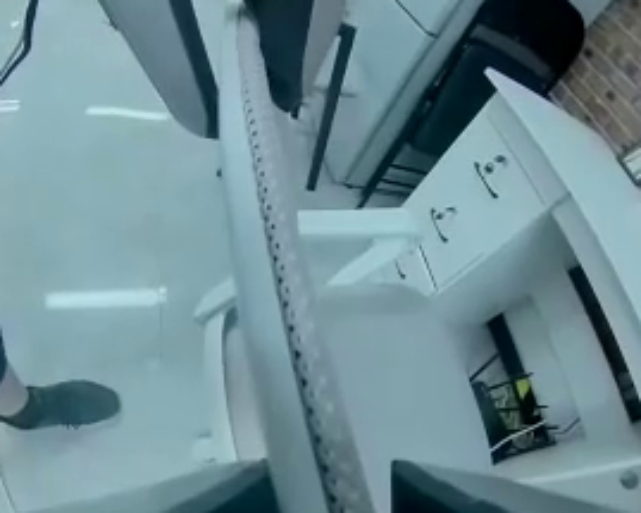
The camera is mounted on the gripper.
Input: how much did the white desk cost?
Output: Can't tell the desk's price from a photo.
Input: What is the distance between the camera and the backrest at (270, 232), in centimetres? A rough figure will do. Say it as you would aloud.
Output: Nine centimetres
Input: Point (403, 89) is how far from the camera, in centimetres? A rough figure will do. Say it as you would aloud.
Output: One hundred six centimetres
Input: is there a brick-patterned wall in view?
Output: yes, top right corner
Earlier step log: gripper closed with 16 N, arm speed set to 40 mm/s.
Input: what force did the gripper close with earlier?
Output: 16 N
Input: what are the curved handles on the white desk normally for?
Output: pulling the drawers open
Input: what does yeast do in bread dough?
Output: makes it rise
